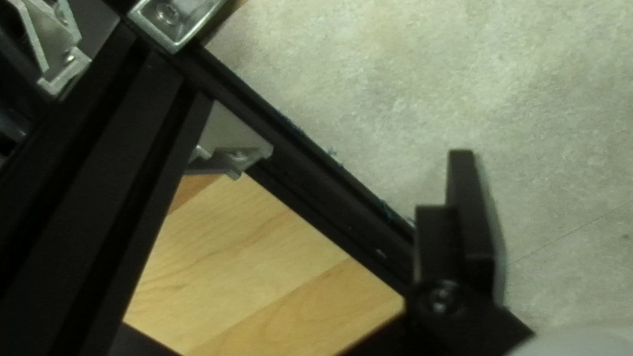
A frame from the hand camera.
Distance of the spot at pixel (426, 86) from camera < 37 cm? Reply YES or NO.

YES.

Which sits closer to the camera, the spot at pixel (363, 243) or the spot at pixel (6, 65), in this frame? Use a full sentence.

Out of the spot at pixel (363, 243) and the spot at pixel (6, 65), closest to the camera is the spot at pixel (6, 65).

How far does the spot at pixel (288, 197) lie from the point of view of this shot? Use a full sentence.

The z-distance from the camera to the spot at pixel (288, 197) is 27.2 cm.

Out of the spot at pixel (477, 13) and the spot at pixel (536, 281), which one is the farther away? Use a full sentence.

Given the spot at pixel (477, 13) and the spot at pixel (536, 281), the farther one from the lens is the spot at pixel (536, 281).

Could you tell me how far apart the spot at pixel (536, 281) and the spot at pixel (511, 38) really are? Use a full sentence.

The spot at pixel (536, 281) and the spot at pixel (511, 38) sit about 13.3 cm from each other.

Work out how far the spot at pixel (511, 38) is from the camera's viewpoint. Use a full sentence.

The z-distance from the camera to the spot at pixel (511, 38) is 23.9 cm.

